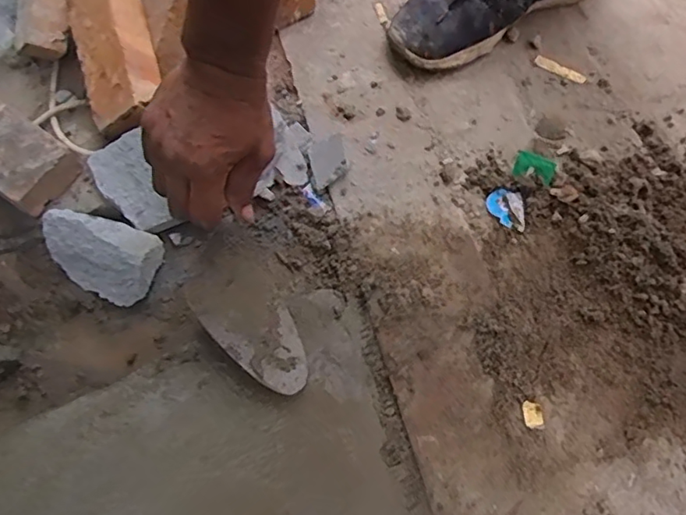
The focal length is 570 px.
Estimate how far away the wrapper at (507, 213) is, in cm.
57.3
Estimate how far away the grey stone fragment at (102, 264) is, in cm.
55.1
